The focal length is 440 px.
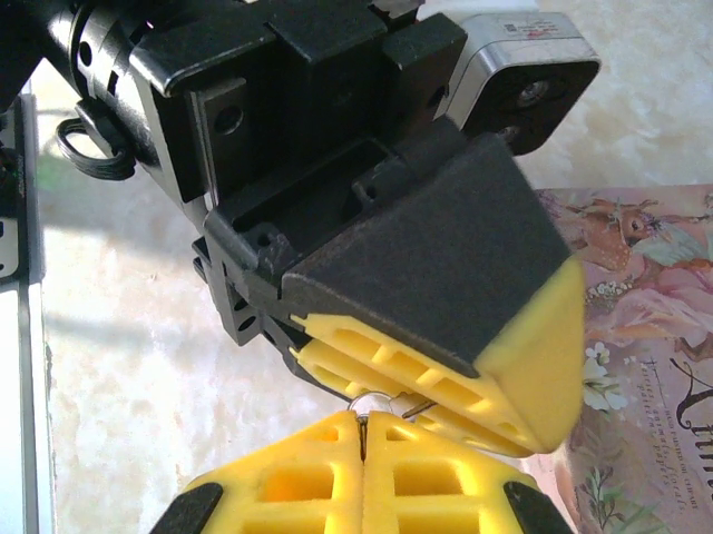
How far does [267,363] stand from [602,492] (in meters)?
0.221

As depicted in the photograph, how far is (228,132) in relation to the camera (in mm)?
79

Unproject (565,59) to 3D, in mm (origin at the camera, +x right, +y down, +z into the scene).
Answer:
(59, -61, 124)

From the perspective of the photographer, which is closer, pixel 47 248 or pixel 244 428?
pixel 244 428

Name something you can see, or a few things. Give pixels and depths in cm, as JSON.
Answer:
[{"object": "pink box", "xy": [657, 334], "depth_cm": 24.2}, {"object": "key", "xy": [361, 434], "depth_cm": 8.1}]

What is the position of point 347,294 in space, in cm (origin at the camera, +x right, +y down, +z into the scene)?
(-0.2, 0.4, 7.7)

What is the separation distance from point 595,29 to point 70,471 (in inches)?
23.51

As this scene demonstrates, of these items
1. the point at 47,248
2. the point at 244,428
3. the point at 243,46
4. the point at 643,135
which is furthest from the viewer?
the point at 643,135

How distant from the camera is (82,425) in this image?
0.311 m

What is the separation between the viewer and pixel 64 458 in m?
0.304

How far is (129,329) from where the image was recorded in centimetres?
33.5

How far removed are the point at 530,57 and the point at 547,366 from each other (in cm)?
8.6

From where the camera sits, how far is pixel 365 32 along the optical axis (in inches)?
3.06

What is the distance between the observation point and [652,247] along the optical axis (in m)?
0.259

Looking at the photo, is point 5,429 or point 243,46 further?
point 5,429

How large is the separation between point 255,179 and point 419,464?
2.57 inches

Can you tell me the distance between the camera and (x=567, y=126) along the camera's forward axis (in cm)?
39.5

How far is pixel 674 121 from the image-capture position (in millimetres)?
394
